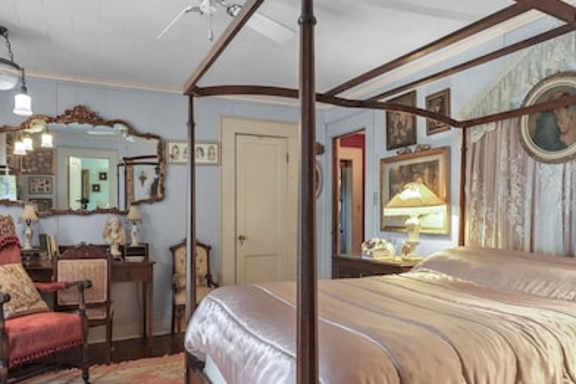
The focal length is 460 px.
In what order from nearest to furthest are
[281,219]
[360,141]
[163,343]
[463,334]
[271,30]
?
1. [463,334]
2. [271,30]
3. [163,343]
4. [281,219]
5. [360,141]

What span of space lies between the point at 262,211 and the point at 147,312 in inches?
64.7

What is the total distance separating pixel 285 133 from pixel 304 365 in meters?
4.32

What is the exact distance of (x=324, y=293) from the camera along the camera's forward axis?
7.46ft

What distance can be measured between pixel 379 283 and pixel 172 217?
274 centimetres

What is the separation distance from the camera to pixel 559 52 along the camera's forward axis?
9.20 ft

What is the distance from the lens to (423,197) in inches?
142

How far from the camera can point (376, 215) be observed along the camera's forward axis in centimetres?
451

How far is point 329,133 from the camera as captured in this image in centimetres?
548

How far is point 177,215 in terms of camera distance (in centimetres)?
476

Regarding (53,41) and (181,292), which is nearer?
(53,41)

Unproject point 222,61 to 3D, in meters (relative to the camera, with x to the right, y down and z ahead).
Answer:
(-0.55, -1.09, 4.00)

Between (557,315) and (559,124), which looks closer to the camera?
(557,315)

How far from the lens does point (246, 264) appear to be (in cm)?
504

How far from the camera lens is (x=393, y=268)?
342 cm

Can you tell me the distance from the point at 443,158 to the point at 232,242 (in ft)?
7.88

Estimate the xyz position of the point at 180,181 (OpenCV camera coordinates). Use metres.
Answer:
(-1.11, -0.09, 4.80)

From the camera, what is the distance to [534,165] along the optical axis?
2.87 meters

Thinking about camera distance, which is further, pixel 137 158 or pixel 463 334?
pixel 137 158

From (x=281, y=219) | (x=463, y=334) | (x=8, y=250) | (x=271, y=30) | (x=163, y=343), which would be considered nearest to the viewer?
(x=463, y=334)

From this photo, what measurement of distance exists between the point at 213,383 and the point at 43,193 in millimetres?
3036

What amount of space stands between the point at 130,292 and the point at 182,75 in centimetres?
215

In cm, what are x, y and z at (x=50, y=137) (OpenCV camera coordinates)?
(-218, -48, 438)
